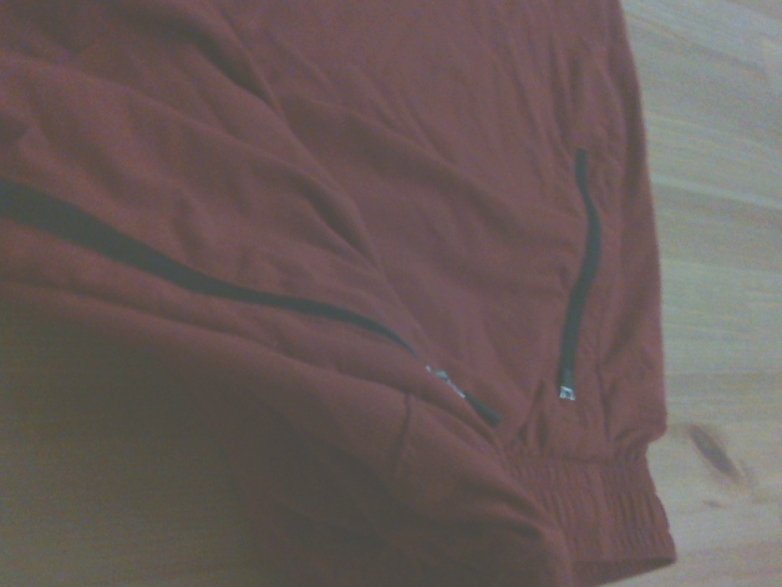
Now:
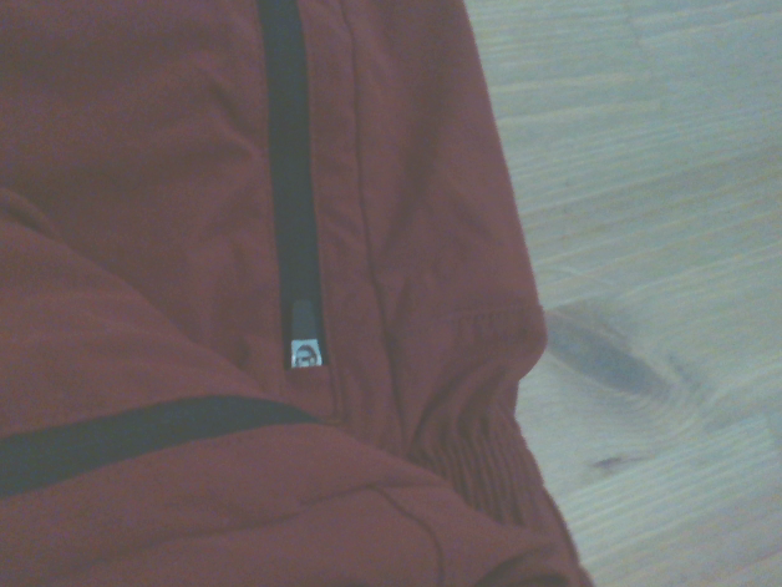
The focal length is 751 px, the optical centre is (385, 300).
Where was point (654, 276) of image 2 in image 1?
[740, 420]
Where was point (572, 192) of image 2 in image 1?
[711, 368]
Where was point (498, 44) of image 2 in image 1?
[689, 285]
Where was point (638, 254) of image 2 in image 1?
[734, 407]
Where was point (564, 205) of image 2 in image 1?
[707, 373]
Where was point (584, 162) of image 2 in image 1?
[717, 354]
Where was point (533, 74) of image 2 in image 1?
[701, 304]
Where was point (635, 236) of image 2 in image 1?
[734, 398]
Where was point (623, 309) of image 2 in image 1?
[725, 432]
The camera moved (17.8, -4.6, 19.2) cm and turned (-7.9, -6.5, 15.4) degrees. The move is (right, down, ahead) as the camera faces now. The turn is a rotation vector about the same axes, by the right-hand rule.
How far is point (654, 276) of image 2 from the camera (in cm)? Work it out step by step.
In image 1: (740, 420)
Lens distortion: small
Corrected for the turn = (740, 420) rotated by (7.9, 6.5, -15.4) degrees = (855, 205)
Disparity in x = 855 - 654 = 201 px
Pixels from centre = 855 - 385 = 470 px
Depth = (focal length * move right - pixels from centre * move ahead) / disparity = (751 * 17.8 - 470 * 19.2) / 201 = (13367.8 - 9024) / 201 = 4343.8 / 201 = 21.6 cm
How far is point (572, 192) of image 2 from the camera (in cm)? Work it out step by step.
In image 1: (711, 368)
Lens distortion: small
Corrected for the turn = (711, 368) rotated by (7.9, 6.5, -15.4) degrees = (812, 160)
Disparity in x = 812 - 572 = 240 px
Pixels from centre = 812 - 385 = 427 px
Depth = (focal length * move right - pixels from centre * move ahead) / disparity = (751 * 17.8 - 427 * 19.2) / 240 = (13367.8 - 8198.4) / 240 = 5169.4 / 240 = 21.5 cm
